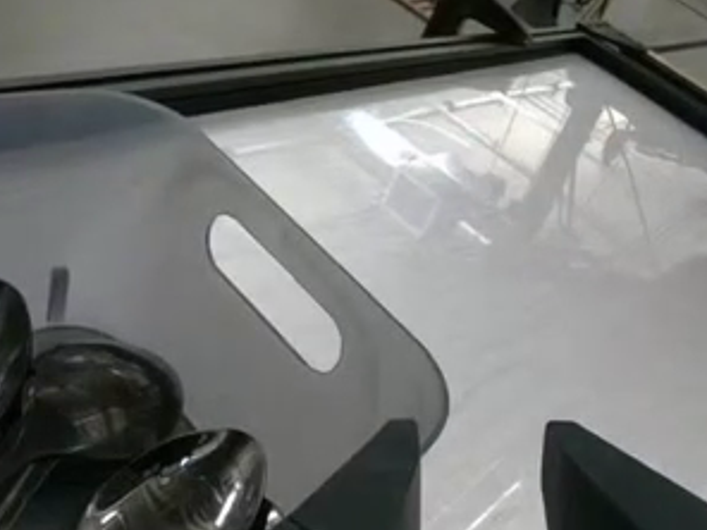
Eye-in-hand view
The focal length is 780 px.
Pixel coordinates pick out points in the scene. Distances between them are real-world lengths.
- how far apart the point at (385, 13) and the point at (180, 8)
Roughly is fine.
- ~101 centimetres
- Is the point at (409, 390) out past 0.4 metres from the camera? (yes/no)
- no
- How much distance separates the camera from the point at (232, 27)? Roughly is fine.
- ~274 centimetres
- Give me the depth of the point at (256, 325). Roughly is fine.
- ~30 centimetres
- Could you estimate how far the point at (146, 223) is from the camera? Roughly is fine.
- ~24 centimetres
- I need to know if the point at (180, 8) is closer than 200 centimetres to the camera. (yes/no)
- no
